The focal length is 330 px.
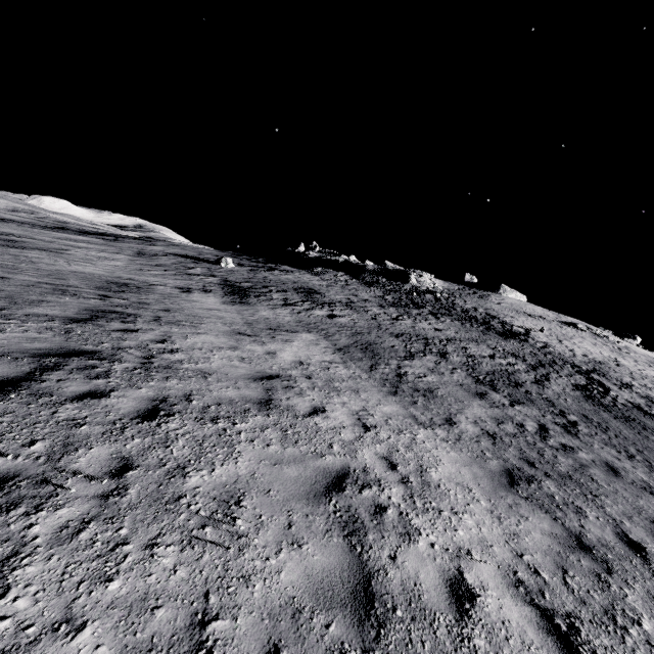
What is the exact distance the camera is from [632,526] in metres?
5.96

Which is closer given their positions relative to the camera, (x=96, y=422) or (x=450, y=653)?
(x=450, y=653)

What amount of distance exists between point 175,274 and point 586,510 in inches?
963

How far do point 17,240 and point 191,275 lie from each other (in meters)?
10.3

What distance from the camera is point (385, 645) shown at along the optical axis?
2811 millimetres

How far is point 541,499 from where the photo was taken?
617 centimetres

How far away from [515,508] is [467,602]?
2810mm

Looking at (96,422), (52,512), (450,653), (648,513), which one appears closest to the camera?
(450,653)

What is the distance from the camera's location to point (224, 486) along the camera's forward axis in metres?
4.12

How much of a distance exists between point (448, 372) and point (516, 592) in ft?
36.1

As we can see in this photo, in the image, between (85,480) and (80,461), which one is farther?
(80,461)

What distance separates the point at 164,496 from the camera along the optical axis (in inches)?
147

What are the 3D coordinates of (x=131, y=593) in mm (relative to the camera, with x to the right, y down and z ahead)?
(-1604, 2181, 2680)

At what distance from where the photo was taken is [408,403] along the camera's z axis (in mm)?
9891

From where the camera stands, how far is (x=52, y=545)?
2875mm

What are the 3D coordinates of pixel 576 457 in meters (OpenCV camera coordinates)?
(6.67, 3.48, 8.73)

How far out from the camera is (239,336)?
464 inches

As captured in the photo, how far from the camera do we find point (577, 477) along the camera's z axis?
7.49 meters

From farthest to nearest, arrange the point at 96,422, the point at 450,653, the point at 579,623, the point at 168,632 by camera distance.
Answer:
the point at 96,422
the point at 579,623
the point at 450,653
the point at 168,632

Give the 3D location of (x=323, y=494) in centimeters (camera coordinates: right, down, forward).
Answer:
(-5, 229, 449)

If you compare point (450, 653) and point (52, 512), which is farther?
point (52, 512)

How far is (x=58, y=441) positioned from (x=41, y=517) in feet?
4.09

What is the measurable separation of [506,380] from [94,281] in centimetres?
1897
